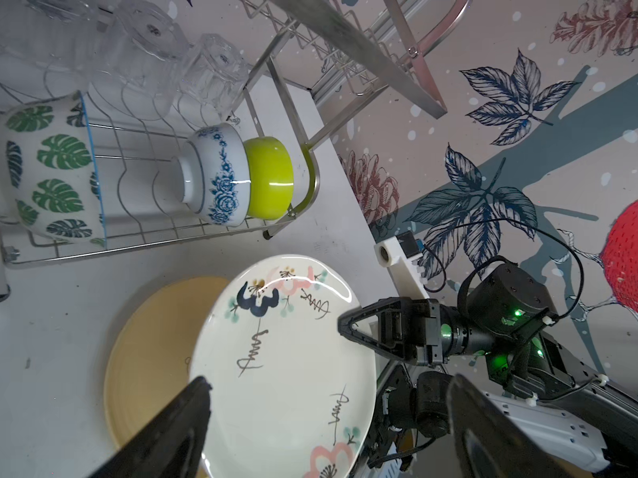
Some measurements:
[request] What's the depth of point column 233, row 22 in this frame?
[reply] 554 mm
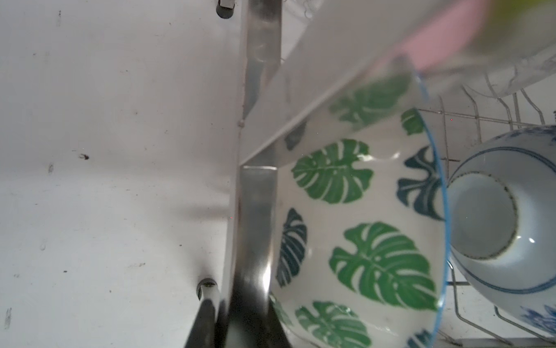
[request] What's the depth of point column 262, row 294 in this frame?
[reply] 82 mm
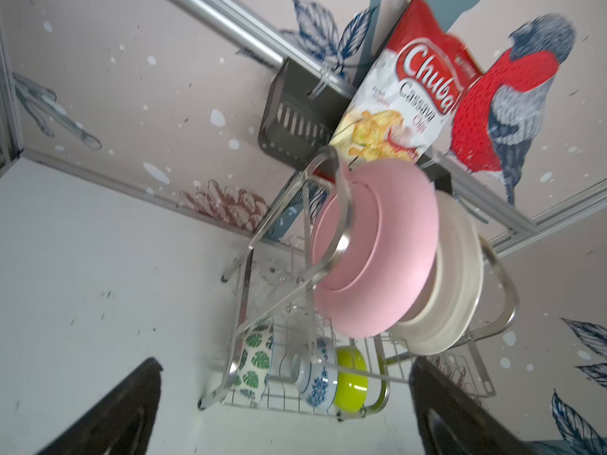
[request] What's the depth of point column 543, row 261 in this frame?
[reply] 737 mm
